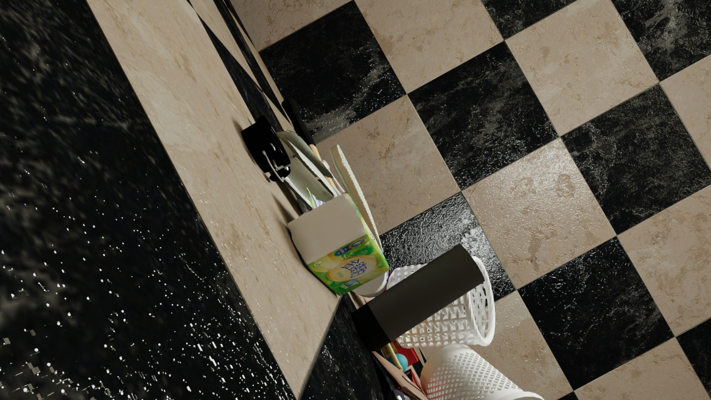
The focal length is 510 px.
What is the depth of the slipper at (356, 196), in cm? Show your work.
Opposite edges: (332, 147), (382, 248)
Actual span across the line of sight ≈ 23.1 cm
Span in pixels = √((382 - 332)² + (248 - 147)²) = 113 px
Distance = focal length · actual span / span in pixels = 510 · 23.1 / 113 = 104.3 cm
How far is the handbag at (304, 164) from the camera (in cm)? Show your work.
Opposite edges: (276, 132), (334, 197)
Actual span across the line of sight ≈ 16.8 cm
Span in pixels = √((334 - 276)² + (197 - 132)²) = 87 px
Distance = focal length · actual span / span in pixels = 510 · 16.8 / 87 = 98.5 cm
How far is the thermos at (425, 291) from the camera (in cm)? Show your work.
Opposite edges: (359, 336), (474, 261)
Actual span across the line of sight ≈ 25.1 cm
Span in pixels = √((474 - 359)² + (336 - 261)²) = 137 px
Distance = focal length · actual span / span in pixels = 510 · 25.1 / 137 = 93.4 cm
